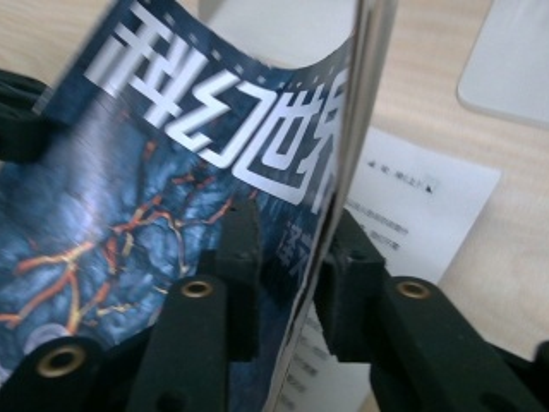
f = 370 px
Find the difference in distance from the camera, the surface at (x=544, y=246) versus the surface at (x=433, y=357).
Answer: Around 9.2 centimeters
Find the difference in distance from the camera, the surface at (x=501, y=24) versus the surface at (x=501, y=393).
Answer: Around 13.8 centimeters
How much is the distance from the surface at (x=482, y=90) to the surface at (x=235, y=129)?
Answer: Around 11.5 centimeters
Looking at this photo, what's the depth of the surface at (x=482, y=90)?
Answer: Around 17.5 centimeters
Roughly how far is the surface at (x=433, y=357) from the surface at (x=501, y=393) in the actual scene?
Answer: Around 0.9 centimeters
